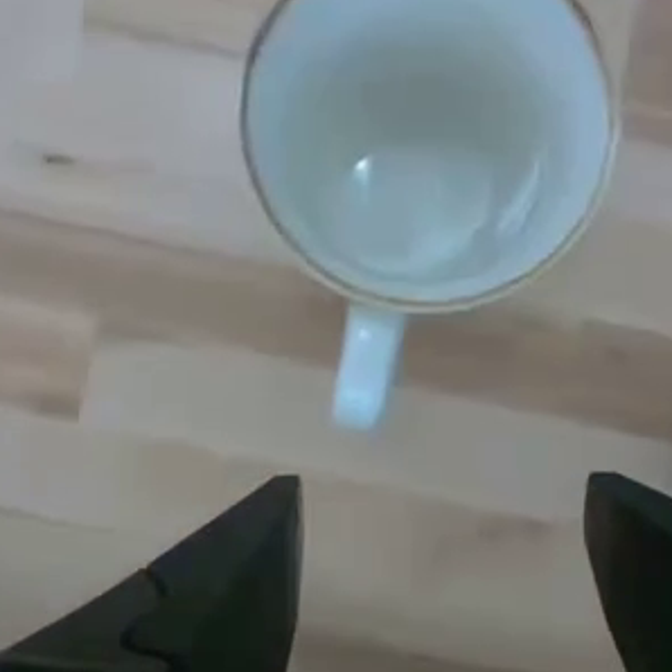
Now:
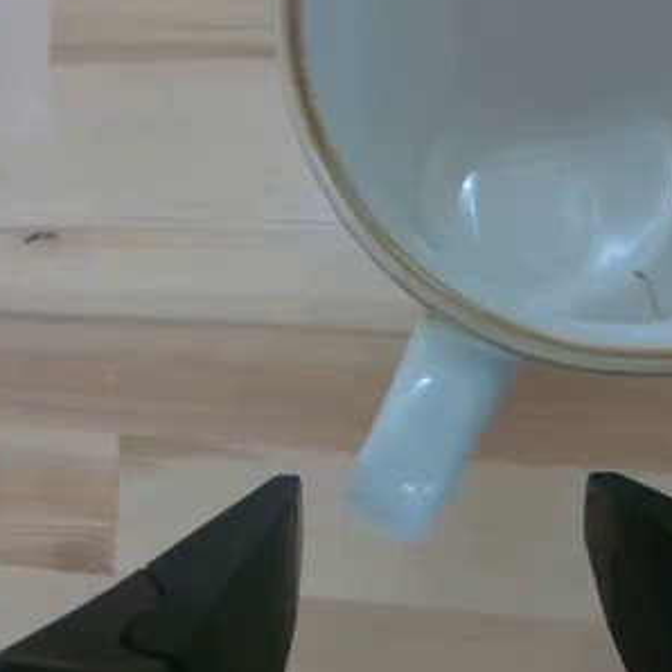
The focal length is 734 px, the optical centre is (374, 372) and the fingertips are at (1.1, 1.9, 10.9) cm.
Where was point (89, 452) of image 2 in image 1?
[69, 328]
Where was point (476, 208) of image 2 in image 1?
[367, 182]
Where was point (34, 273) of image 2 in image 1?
[45, 186]
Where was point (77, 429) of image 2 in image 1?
[62, 309]
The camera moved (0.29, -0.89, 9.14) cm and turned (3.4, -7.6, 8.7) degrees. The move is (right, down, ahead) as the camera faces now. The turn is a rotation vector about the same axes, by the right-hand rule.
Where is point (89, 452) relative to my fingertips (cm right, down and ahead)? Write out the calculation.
Match in image 1: (69, 328)
Lens distortion: small
With the camera's turn undone = (69, 328) rotated by (-3.4, 7.6, -8.7) degrees = (178, 410)
Disparity in x = 178 − 89 = 89 px
Pixels from centre = 178 − 374 = -196 px
Depth = (focal length × move right − pixels from centre × move ahead) / disparity = (734 × 0.29 − (-196) × 9.14) / 89 = (212.86 − (-1791.44)) / 89 = 2004.3 / 89 = 22.5 cm
Right of the camera = (x − centre x) × depth / focal length = (89 − 374) × 22.5 / 734 = -8.7 cm
Down from the camera = (y − centre y) × depth / focal length = (452 − 372) × 22.5 / 734 = 2.5 cm
Offset = (right, down, depth) − fingertips = (-8.7, 2.5, 22.5) − (1.1, 1.9, 10.9) = (-9.8, 0.6, 11.6) cm
Is that point where the fingertips would close? no
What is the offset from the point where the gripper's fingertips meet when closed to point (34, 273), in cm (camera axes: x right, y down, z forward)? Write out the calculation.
Match in image 1: (45, 186)
Lens distortion: small
With the camera's turn undone = (45, 186) rotated by (-3.4, 7.6, -8.7) degrees = (139, 281)
Disparity in x = 139 − 34 = 105 px
Pixels from centre = 139 − 374 = -235 px
Depth = (focal length × move right − pixels from centre × move ahead) / disparity = (734 × 0.29 − (-235) × 9.14) / 105 = (212.86 − (-2147.9)) / 105 = 2360.76 / 105 = 22.5 cm
Right of the camera = (x − centre x) × depth / focal length = (34 − 374) × 22.5 / 734 = -10.4 cm
Down from the camera = (y − centre y) × depth / focal length = (273 − 372) × 22.5 / 734 = -3.0 cm
Offset = (right, down, depth) − fingertips = (-10.4, -3.0, 22.5) − (1.1, 1.9, 10.9) = (-11.5, -4.9, 11.6) cm
Is that point where the fingertips would close? no
